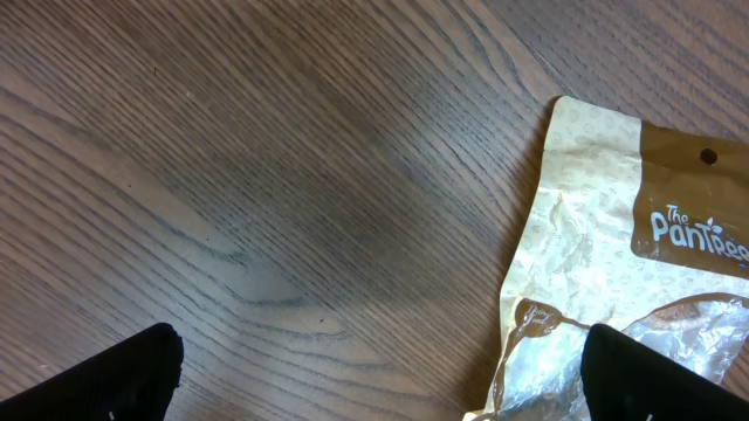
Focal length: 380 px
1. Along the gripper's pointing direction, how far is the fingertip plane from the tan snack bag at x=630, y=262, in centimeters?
9.6 cm
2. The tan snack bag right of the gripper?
yep
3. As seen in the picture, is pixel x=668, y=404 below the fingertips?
yep
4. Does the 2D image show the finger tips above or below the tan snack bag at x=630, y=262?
below
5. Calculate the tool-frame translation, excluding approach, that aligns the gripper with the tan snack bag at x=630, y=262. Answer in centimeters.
13.4 cm to the right; 3.9 cm down
